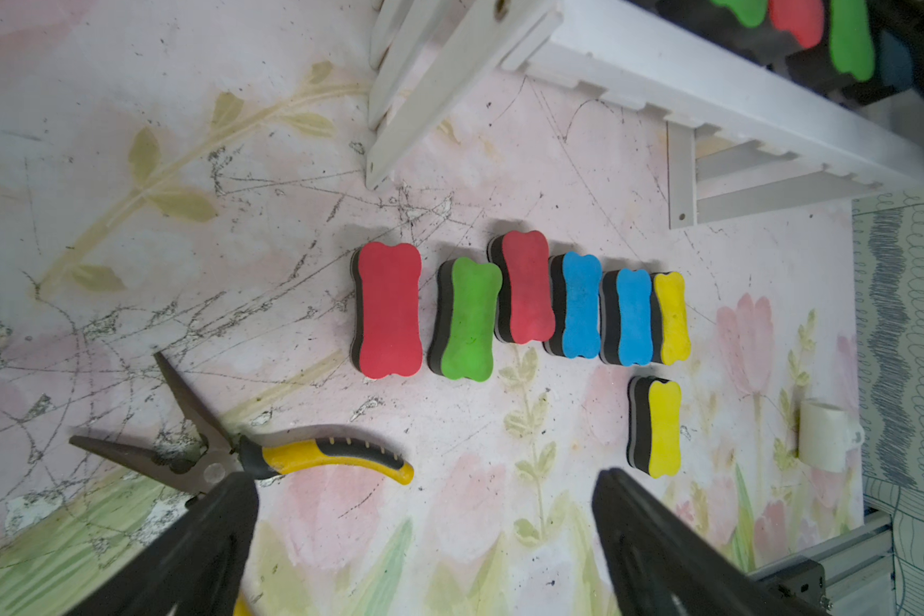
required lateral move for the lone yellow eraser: right
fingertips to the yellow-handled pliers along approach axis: 7.1 centimetres
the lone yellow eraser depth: 29.0 centimetres
